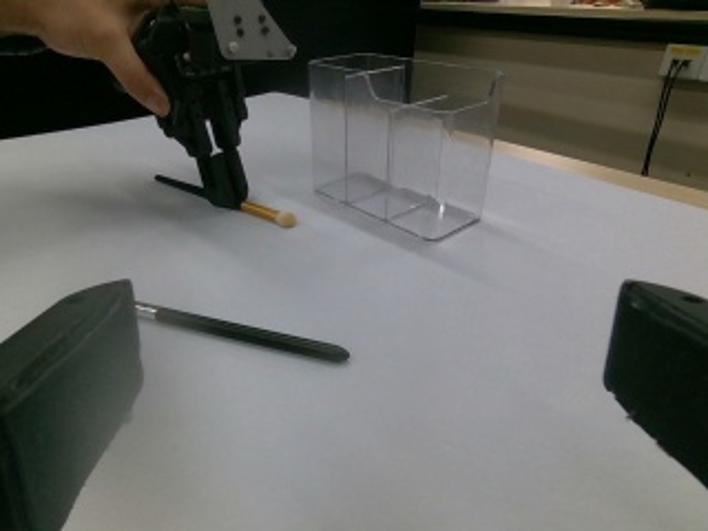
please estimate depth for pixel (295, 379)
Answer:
0.214 m
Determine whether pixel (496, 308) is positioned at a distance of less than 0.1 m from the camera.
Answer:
Nope
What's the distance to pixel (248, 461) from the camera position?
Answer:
0.177 m
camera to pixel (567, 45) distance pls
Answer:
1.399 m
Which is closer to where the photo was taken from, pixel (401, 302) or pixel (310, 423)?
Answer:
Pixel (310, 423)
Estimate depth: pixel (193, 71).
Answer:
0.317 m
